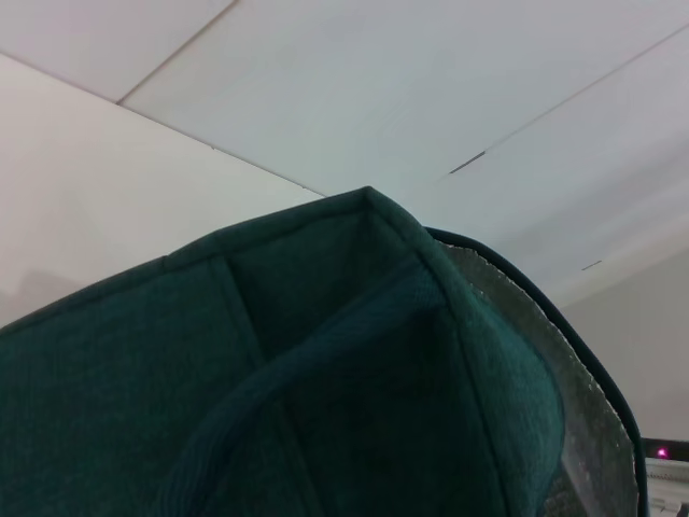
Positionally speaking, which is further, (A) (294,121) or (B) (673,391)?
(B) (673,391)

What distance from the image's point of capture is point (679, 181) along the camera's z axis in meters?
1.03

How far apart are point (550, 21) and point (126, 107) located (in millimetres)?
334

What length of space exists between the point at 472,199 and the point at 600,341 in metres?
0.95

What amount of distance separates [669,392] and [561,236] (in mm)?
705

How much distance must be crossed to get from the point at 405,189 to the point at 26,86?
427mm

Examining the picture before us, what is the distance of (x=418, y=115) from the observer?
594 millimetres

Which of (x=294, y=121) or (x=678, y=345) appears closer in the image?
(x=294, y=121)

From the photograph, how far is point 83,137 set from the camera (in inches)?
16.38

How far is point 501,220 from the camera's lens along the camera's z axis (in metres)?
0.92

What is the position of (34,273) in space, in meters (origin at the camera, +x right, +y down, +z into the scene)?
(-0.155, 0.006, 0.339)

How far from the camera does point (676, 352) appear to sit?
1.53 meters

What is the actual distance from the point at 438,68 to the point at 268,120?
0.475 ft

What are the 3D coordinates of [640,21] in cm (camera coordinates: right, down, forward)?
(26.1, -20.8, 57.2)

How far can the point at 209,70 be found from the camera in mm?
451

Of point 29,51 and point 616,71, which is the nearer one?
point 29,51

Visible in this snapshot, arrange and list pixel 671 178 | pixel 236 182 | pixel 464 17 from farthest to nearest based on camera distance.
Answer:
pixel 671 178
pixel 236 182
pixel 464 17

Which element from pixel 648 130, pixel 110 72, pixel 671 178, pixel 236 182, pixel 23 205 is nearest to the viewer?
pixel 23 205

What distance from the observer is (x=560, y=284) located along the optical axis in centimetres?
139.4

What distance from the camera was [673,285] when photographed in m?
1.54

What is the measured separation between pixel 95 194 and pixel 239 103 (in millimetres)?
144

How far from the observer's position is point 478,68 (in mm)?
556

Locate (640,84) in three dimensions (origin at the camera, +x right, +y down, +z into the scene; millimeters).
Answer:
(312, -182, 683)
